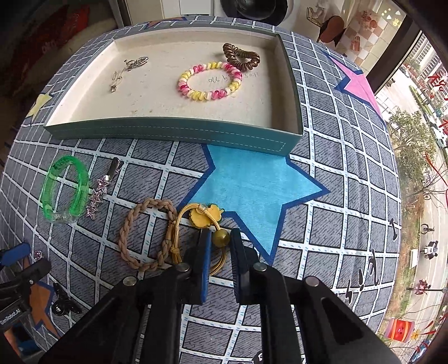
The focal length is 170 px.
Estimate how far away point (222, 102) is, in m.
0.16
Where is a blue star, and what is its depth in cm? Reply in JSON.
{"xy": [255, 186], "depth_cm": 14.0}
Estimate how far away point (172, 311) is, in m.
0.05
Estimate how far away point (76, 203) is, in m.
0.12
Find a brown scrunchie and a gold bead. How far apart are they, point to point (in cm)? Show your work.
Brown scrunchie: at (231, 51), depth ≈ 16.2 cm
Gold bead: at (220, 238), depth ≈ 12.3 cm
Difference across the image ≈ 20.9 cm
Depth difference = 16.2 - 12.3 = 3.9 cm
Straight-line distance = sqrt(difference across the image^2 + depth difference^2) = sqrt(20.9^2 + 3.9^2) = 21.3 cm
